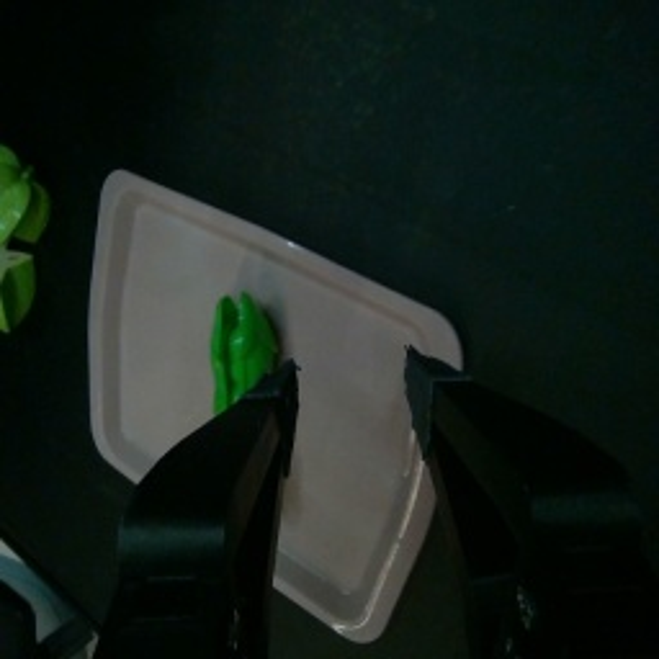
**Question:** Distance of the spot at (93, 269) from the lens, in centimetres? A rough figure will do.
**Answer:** 26 centimetres.

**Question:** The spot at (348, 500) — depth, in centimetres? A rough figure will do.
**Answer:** 22 centimetres.

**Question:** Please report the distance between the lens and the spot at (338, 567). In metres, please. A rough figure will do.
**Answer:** 0.23 metres.

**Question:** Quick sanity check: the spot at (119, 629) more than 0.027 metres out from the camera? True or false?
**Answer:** True.

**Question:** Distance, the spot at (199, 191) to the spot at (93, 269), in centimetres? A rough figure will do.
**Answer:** 9 centimetres.

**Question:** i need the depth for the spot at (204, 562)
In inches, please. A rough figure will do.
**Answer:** 3 inches.

